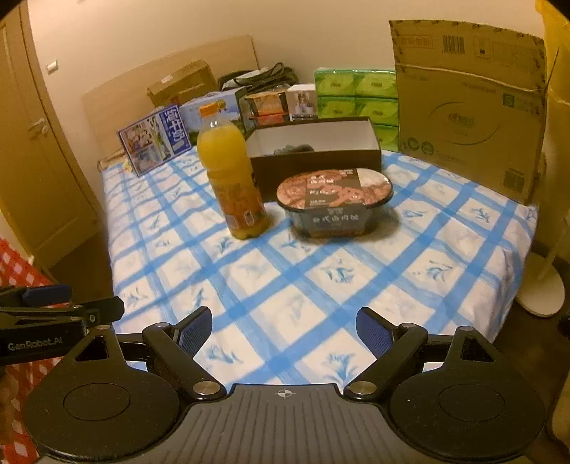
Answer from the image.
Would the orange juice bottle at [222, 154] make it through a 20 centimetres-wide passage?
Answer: Yes
